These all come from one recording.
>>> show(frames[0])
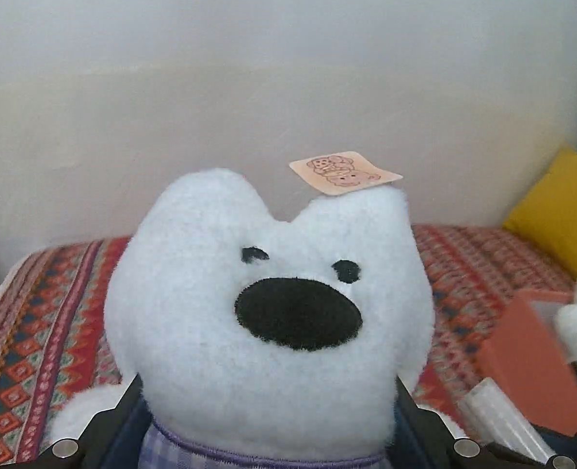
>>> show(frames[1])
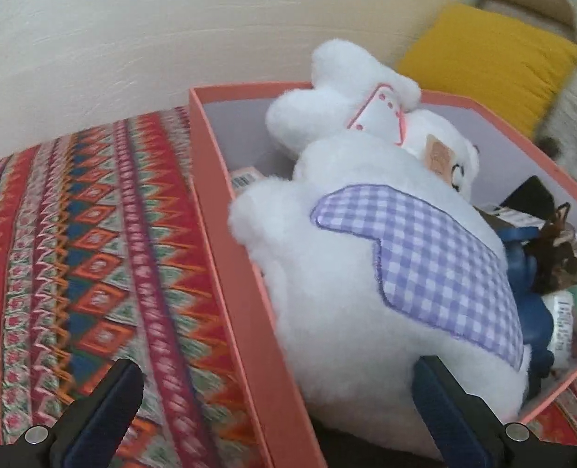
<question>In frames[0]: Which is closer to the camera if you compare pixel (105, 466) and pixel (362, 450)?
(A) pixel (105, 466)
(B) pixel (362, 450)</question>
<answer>(A)</answer>
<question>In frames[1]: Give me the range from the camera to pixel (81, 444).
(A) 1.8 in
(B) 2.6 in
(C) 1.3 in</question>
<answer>(A)</answer>
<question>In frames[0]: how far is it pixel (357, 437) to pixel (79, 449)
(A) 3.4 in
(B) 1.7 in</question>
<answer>(A)</answer>
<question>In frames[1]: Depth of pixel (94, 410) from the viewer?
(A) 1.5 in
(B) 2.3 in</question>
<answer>(B)</answer>
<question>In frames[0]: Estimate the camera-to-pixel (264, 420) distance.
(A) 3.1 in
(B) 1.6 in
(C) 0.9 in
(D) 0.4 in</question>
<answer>(A)</answer>
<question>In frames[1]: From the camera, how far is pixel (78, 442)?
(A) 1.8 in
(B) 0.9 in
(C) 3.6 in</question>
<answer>(A)</answer>
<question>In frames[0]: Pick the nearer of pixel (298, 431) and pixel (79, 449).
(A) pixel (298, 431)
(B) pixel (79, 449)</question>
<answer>(B)</answer>
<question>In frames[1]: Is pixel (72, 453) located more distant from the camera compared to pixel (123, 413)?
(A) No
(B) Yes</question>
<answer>(A)</answer>
